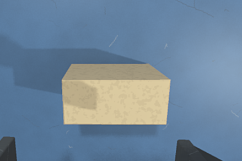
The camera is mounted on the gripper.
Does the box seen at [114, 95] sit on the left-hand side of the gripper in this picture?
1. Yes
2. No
2
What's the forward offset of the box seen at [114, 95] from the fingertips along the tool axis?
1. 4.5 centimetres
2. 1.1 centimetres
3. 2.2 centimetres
1
